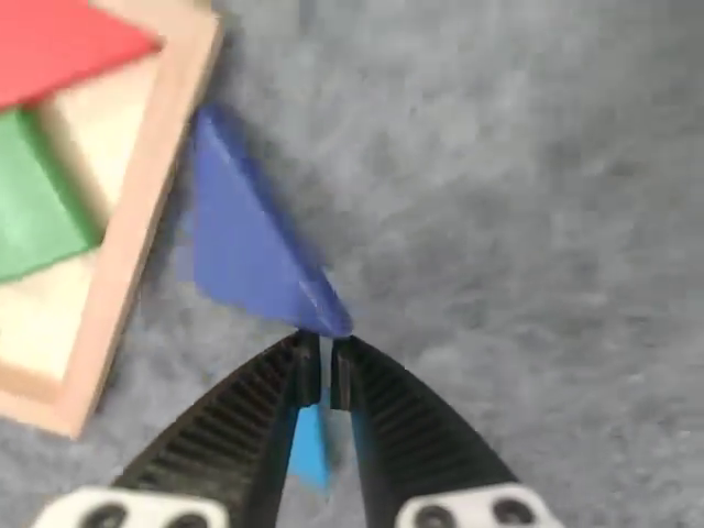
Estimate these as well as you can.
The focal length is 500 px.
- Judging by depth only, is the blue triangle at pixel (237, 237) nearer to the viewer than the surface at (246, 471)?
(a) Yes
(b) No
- b
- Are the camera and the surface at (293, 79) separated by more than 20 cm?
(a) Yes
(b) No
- b
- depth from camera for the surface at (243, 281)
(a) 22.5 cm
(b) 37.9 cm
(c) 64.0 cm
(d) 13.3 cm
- d
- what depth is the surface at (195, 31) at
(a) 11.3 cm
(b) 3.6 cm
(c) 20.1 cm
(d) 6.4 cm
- a
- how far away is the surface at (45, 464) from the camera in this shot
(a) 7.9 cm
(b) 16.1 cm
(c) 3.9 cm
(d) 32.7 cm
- b
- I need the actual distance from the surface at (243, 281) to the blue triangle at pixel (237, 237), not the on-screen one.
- 1.2 cm
